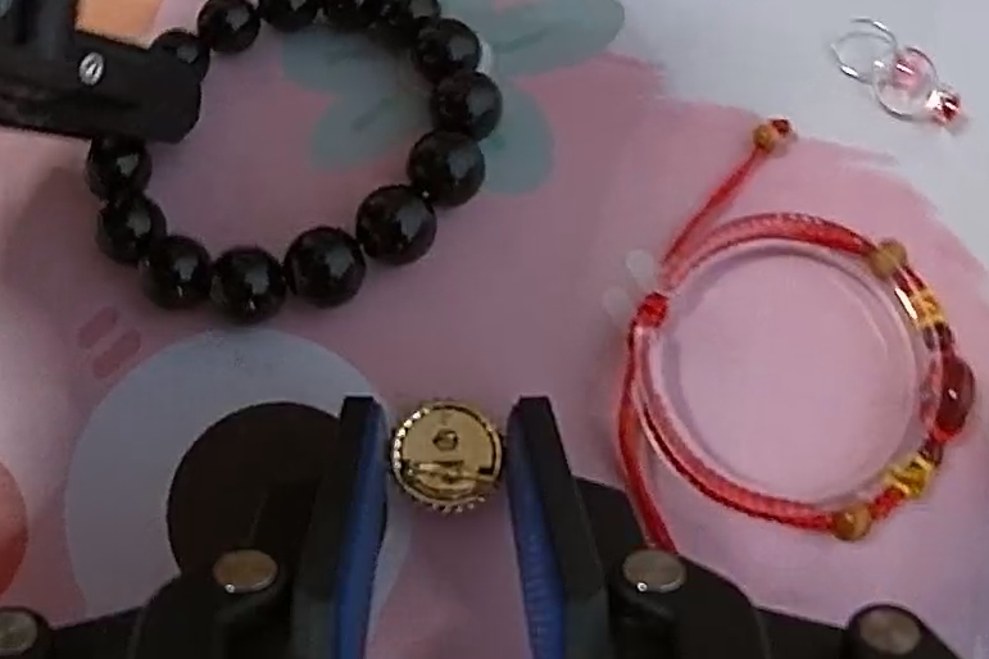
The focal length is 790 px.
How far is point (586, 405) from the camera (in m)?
0.135
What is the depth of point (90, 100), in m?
0.138
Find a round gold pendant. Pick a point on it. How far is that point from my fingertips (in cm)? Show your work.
Where the fingertips would meet: at (450, 432), depth ~ 12.9 cm
Round gold pendant: at (443, 453), depth ~ 12.8 cm
Forward = object depth - fingertip depth = 12.8 - 12.9 = -0.1 cm
Right of the fingertips ~ -0.1 cm
Down from the fingertips ~ 0.3 cm
Distance = sqrt(forward**2 + right**2 + down**2) = sqrt((-0.1)**2 + (-0.1)**2 + 0.3**2) = 0.3 cm
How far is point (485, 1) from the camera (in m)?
0.188
